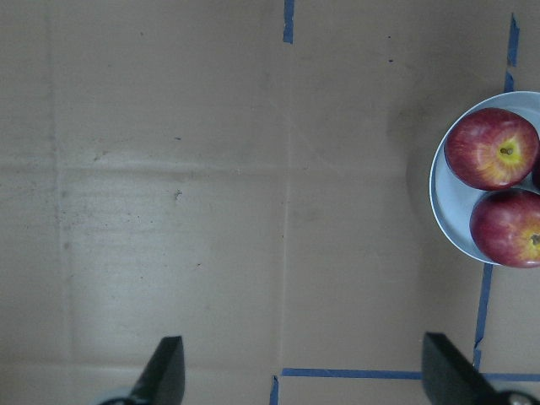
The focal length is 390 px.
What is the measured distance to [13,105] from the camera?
1.364ft

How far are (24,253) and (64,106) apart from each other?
0.564 feet

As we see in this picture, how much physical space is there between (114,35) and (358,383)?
0.48 metres

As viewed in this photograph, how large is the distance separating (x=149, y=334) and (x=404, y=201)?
12.98 inches

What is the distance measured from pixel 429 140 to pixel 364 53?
0.381 ft

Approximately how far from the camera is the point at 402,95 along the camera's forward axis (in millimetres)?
416

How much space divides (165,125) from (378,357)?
36.1cm

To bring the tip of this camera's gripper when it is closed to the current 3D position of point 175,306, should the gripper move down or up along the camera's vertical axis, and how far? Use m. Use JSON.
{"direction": "down", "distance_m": 0.061}

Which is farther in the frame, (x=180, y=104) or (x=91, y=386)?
(x=91, y=386)

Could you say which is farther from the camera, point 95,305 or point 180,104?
point 95,305

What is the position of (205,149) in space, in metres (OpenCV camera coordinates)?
(-0.071, -0.059, 0.424)

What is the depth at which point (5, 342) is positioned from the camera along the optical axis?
45.8cm

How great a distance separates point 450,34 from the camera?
0.41 meters

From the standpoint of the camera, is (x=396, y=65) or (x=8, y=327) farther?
(x=8, y=327)

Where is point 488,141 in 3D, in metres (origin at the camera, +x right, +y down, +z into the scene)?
(0.198, -0.057, 0.355)

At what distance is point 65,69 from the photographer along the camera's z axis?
41.0cm

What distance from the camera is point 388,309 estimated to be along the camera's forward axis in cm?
45.4

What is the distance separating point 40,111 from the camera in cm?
41.7

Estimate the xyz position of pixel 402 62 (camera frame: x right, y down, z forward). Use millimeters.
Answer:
(138, -148, 410)

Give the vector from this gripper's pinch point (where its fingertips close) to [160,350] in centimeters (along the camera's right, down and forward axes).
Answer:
(-5.0, -0.8, -2.8)

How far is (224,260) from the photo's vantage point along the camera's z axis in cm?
44.4

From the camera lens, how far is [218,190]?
0.43 m

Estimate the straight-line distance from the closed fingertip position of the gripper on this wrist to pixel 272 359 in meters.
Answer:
0.33

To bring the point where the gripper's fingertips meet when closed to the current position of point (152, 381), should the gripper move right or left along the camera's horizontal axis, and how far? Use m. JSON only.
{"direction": "left", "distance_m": 0.047}

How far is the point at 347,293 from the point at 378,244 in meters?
0.07
